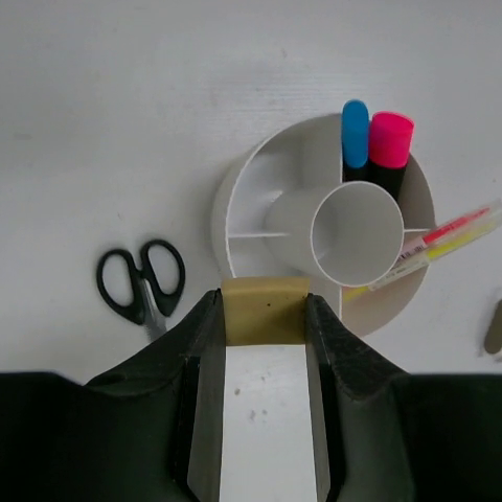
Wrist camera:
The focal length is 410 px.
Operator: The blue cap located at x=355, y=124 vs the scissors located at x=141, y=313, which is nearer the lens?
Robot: the blue cap
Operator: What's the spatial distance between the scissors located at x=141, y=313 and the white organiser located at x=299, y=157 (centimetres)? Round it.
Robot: 17cm
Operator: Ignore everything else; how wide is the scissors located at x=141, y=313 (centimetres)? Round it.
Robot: 7cm
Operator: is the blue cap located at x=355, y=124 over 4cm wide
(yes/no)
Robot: no
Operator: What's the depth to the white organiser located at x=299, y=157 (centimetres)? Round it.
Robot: 31cm
